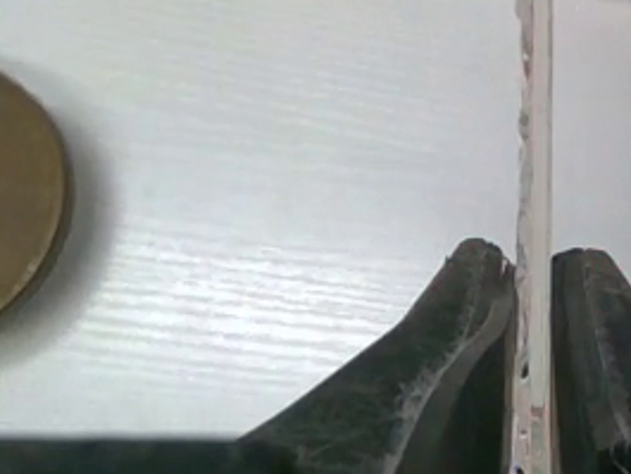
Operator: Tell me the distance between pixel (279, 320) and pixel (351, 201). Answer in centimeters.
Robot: 4.8 centimeters.
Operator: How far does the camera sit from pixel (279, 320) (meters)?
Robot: 0.371 meters.
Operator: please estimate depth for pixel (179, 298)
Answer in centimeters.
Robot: 37.6 centimeters.
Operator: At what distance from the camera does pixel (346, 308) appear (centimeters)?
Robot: 36.9 centimeters.
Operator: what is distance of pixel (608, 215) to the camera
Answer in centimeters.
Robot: 36.5 centimeters.
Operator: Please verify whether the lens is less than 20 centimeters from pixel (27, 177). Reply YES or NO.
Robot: NO.
